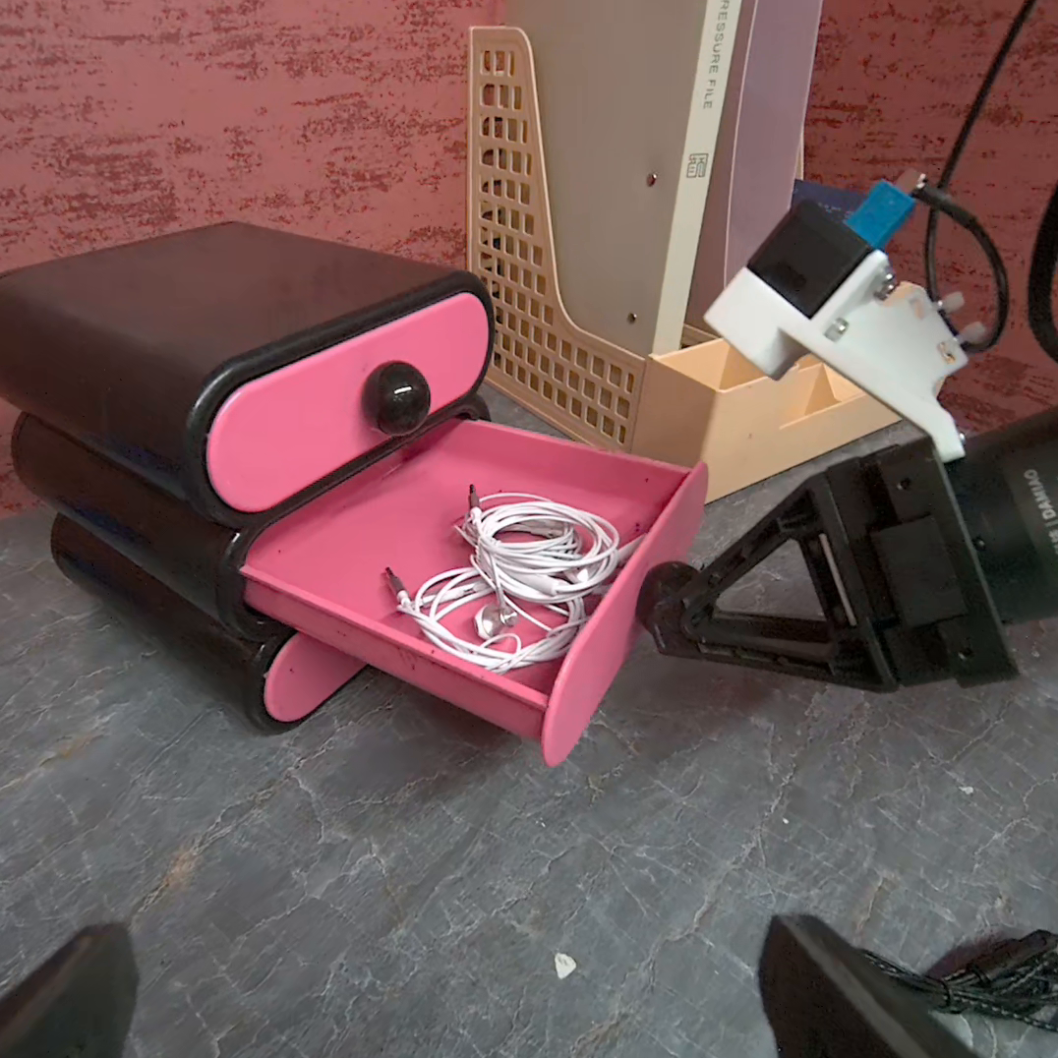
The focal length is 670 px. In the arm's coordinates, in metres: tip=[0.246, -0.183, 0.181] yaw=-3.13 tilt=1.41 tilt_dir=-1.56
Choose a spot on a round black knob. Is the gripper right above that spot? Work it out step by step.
Round black knob: pixel (393, 386)
Spot straight below the gripper: below the image
Error right in the image ≈ -0.024 m
Error up in the image ≈ 0.241 m
Image right, in the arm's axes = (cos(yaw), sin(yaw)) = (cos(-3.13), sin(-3.13)) = (-1.000, -0.012)
Image up, in the arm's axes = (-sin(yaw), cos(yaw)) = (0.012, -1.000)
Move = error right × image right + error up × image up = -0.024 × (-1.000, -0.012) + 0.241 × (0.012, -1.000) = (0.027, -0.241) m
Target = tip + move = (0.246, -0.183) + (0.027, -0.241) = (0.273, -0.424) m
Distance to move = √(0.027² + (-0.241)²) = 0.243 m
Lined up (within 0.02 m)? 0.243 ≥ 0.02, so no
